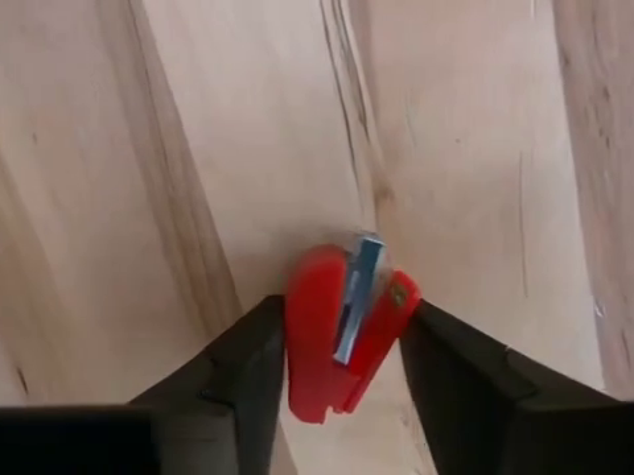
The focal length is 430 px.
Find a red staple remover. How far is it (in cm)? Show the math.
Location: (344, 331)
Edge pixels: (288, 396), (384, 244)
Span in pixels = sqrt((384 - 288)**2 + (396 - 244)**2) = 180 px
Real span ~ 3.8 cm
Distance from the camera = focal length * real span / span in pixels = 430 * 3.8 / 180 = 9.1 cm
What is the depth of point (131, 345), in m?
0.104
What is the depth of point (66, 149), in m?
0.094
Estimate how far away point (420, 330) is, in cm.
8.8
